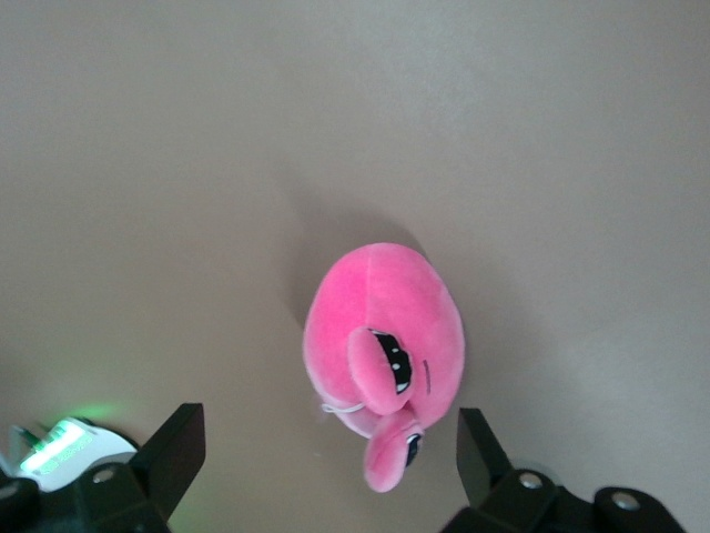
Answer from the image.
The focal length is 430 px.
Prompt: Is the gap between the camera and point [443, 499] smaller than 1000 mm? Write 1 for yes and 0 for no.
Response: 1

Prompt: For this image, determine the depth of point [322, 294].
Response: 384 mm.

Prompt: Can you tell if point [586, 247] is closer to the camera than point [186, 242]? Write 1 for yes and 0 for no.
Response: 1

Prompt: How far apart, point to point, are point [17, 244] and point [186, 242]?
Response: 248 mm.

Prompt: does point [585, 413] sit closer to the lens than point [190, 383] does
Write 1 for yes and 0 for no.
Response: 1

